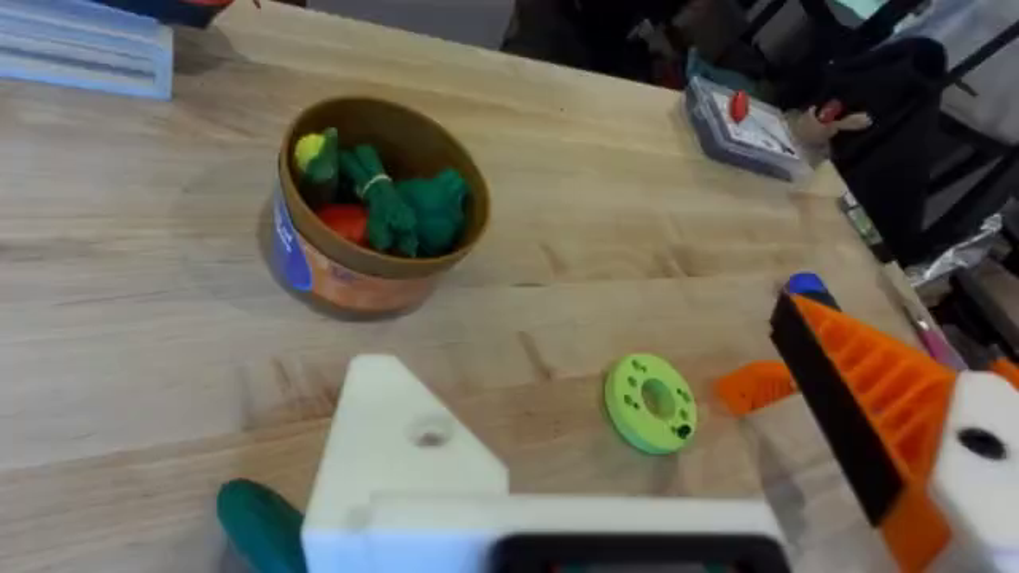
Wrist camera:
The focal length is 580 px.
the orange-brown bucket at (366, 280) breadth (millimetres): 135
